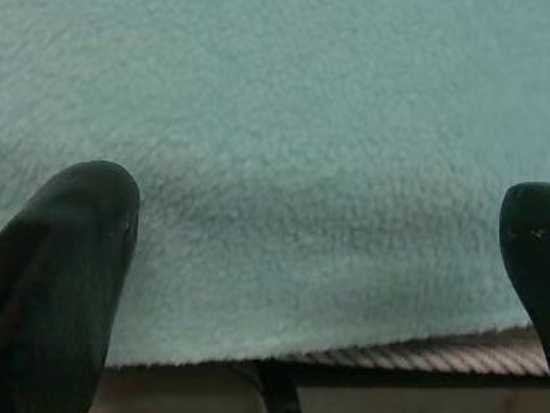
Distance of the point at (460, 33) from the lens? No need to be exact. Answer: ~0.14 m.
For the log: distance between the point at (110, 320) and the point at (223, 299)? No need to be exact. Answer: ~0.03 m.
Q: distance between the point at (385, 165) and the point at (68, 254)? No need to be exact. Answer: ~0.07 m.
How far is the point at (68, 254) from me, looking through this camera? No need to be exact. Answer: ~0.07 m.
How far does the camera sit from the point at (223, 299)? No need to be exact. Answer: ~0.12 m.
